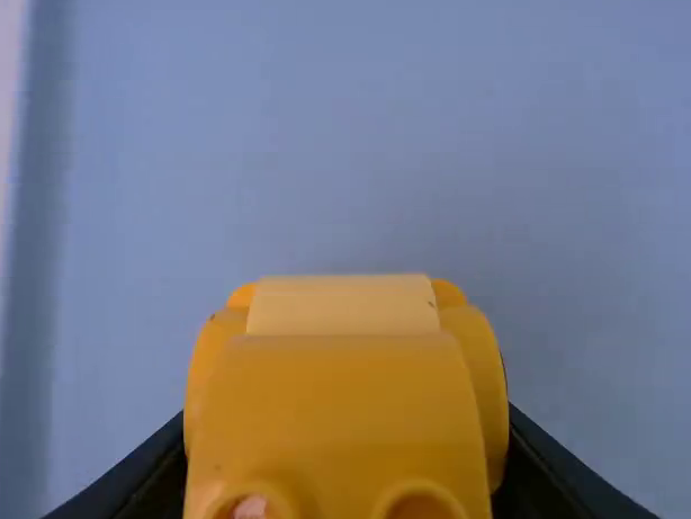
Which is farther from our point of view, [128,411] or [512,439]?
[128,411]

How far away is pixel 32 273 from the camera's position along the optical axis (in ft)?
0.459

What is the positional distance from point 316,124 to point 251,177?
2.9cm

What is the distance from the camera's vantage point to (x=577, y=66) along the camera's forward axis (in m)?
0.156

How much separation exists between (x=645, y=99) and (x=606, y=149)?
25mm

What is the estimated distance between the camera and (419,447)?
0.189 ft

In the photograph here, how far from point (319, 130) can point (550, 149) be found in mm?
80

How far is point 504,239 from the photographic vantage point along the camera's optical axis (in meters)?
0.142

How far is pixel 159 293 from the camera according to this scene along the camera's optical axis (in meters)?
0.137

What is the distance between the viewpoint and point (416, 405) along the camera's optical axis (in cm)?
6.1

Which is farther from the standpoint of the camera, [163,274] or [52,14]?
[52,14]

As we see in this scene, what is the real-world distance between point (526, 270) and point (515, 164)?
0.036 metres

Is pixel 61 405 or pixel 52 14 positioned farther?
pixel 52 14

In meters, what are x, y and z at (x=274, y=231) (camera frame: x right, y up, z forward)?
(-0.023, 0.009, 0.143)

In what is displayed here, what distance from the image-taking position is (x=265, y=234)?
0.143m

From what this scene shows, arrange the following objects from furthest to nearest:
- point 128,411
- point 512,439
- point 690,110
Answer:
point 690,110
point 128,411
point 512,439

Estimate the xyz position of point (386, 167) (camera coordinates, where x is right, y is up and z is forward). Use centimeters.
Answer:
(1.4, 3.1, 14.8)

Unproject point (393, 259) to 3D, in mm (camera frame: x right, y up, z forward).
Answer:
(15, 0, 141)

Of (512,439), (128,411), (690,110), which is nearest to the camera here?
(512,439)

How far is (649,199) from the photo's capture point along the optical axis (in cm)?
14.6

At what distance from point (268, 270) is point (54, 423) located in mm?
78

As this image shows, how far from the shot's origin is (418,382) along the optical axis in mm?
63

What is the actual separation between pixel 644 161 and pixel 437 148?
7.1cm
